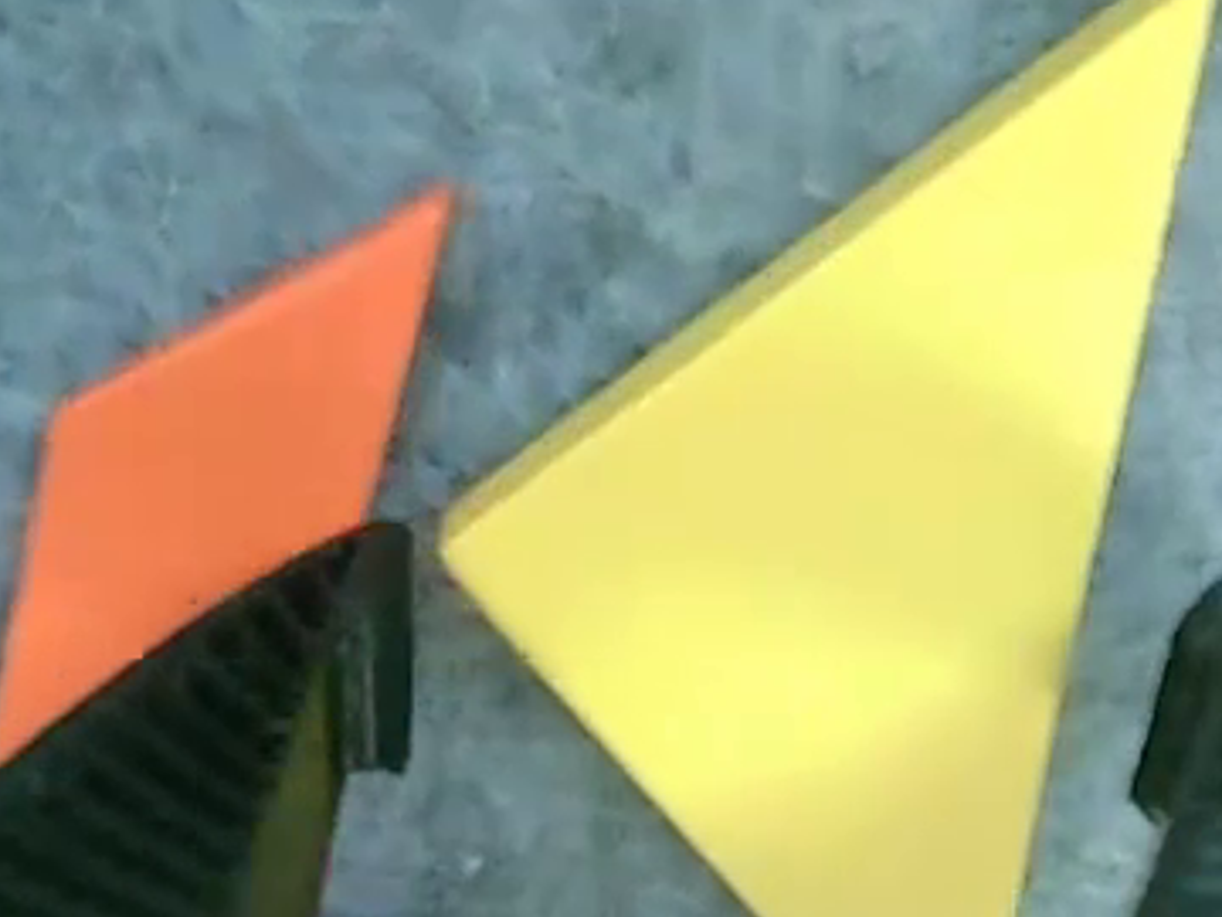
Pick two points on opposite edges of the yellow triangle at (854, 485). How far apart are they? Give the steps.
Physical size ≈ 4.1 cm
Edges: (563, 421), (1093, 539)
Size in pixels = √((1093 − 563)² + (539 − 421)²) = 543 px
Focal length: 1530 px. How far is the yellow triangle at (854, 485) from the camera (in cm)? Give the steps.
Depth = focal length × physical size ÷ size in pixels = 1530 × 4.1 ÷ 543 = 11.6 cm
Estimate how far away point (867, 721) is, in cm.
11.9
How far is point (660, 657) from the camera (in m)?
0.118
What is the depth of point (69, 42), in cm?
11.7
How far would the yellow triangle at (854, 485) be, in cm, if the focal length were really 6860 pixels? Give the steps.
Depth = focal length × physical size ÷ size in pixels = 6860 × 4.1 ÷ 543 = 51.8 cm
